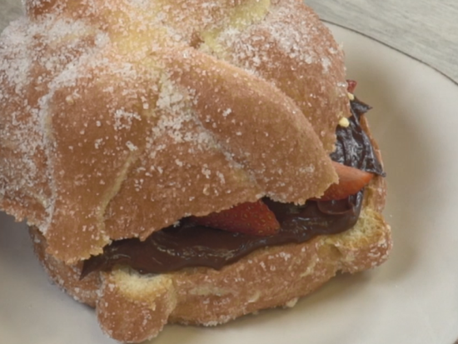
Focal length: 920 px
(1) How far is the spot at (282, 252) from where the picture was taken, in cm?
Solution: 28.0
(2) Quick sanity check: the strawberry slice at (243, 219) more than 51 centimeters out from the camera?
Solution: nope
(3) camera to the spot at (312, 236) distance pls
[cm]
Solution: 28.2
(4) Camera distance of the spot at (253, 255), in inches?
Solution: 11.0
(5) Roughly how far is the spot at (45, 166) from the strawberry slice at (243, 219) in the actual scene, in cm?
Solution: 6.0
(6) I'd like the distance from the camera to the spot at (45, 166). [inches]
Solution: 10.4
